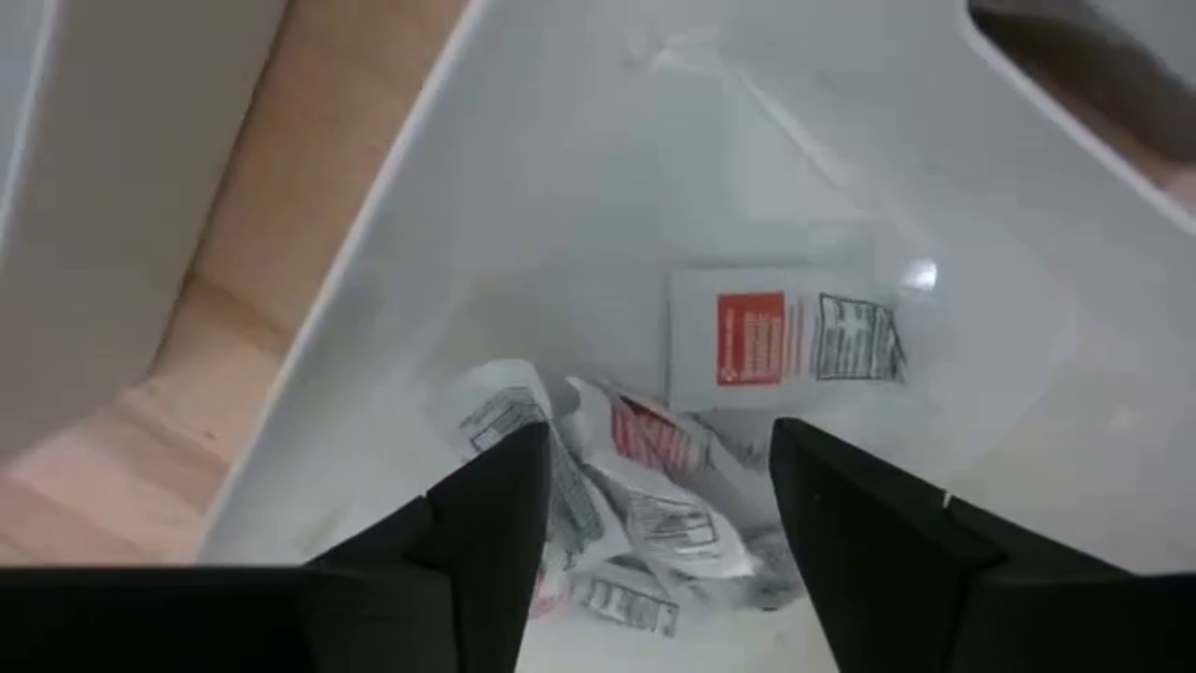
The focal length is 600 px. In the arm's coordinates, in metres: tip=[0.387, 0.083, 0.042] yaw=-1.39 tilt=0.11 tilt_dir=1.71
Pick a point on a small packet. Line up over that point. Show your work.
Small packet: pixel (778, 329)
Where the gripper would land: (664, 365)
Gap right in the picture ≈ 0.026 m
Gap up in the picture ≈ 0.009 m
Picture right, in the arm's axes = (cos(yaw), sin(yaw)) = (cos(-1.39), sin(-1.39)) = (0.180, -0.984)
Picture up, in the arm's axes = (-sin(yaw), cos(yaw)) = (0.984, 0.180)
Move = gap right × picture right + gap up × picture up = 0.026 × (0.180, -0.984) + 0.009 × (0.984, 0.180) = (0.014, -0.024) m
New position = tip + move = (0.387, 0.083) + (0.014, -0.024) = (0.401, 0.059) m
Distance to move = √(0.014² + (-0.024)²) = 0.028 m
Lined up before moving (within 0.02 m)? 0.028 ≥ 0.02, so no
